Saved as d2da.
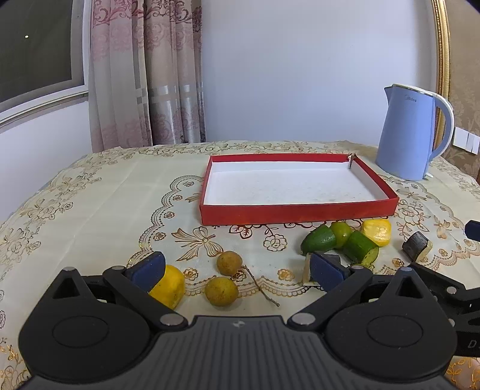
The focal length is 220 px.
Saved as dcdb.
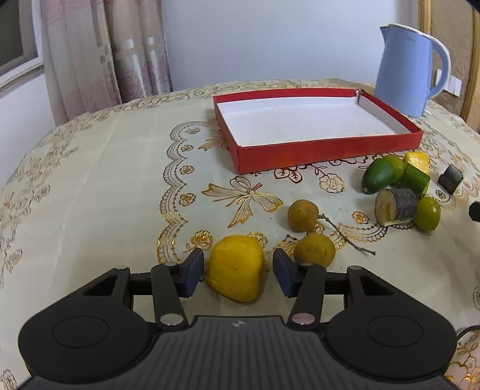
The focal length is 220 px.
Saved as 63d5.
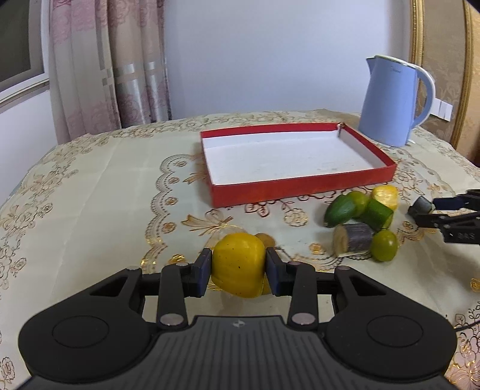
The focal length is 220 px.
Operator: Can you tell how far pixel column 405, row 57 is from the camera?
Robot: 66.8 cm
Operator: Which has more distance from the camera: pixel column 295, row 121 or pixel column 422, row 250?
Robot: pixel column 295, row 121
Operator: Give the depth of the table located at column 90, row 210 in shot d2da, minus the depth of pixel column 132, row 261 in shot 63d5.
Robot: 12.9 cm
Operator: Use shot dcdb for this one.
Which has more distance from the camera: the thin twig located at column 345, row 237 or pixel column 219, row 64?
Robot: pixel column 219, row 64
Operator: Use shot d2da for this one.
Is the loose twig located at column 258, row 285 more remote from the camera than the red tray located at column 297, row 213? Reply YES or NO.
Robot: NO
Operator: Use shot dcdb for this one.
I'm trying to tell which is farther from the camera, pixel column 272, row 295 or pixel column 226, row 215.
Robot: pixel column 226, row 215
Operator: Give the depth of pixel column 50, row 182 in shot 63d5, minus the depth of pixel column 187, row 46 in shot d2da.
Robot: -57.0 cm
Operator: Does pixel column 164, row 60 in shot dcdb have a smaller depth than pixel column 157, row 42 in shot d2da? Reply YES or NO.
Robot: NO
